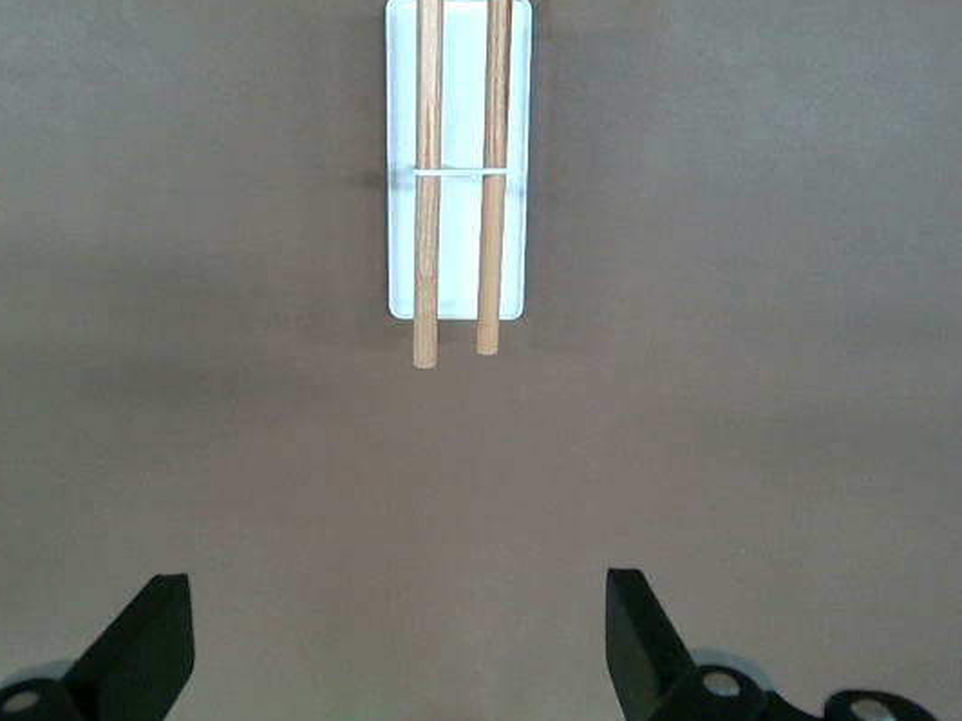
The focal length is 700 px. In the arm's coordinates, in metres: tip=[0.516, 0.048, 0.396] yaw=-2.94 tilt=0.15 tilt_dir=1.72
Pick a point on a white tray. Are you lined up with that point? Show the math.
White tray: pixel (463, 49)
Where the gripper would land: (432, 317)
Error right in the image ≈ 0.024 m
Error up in the image ≈ 0.171 m
Image right, in the arm's axes = (cos(yaw), sin(yaw)) = (cos(-2.94), sin(-2.94)) = (-0.980, -0.200)
Image up, in the arm's axes = (-sin(yaw), cos(yaw)) = (0.200, -0.980)
Move = error right * image right + error up * image up = 0.024 * (-0.980, -0.200) + 0.171 * (0.200, -0.980) = (0.011, -0.172) m
Goal = tip + move = (0.516, 0.048) + (0.011, -0.172) = (0.527, -0.124) m
Length of the move = sqrt(0.011^2 + (-0.172)^2) = 0.172 m
Lined up (within 0.02 m)? 0.172 >= 0.02, so no
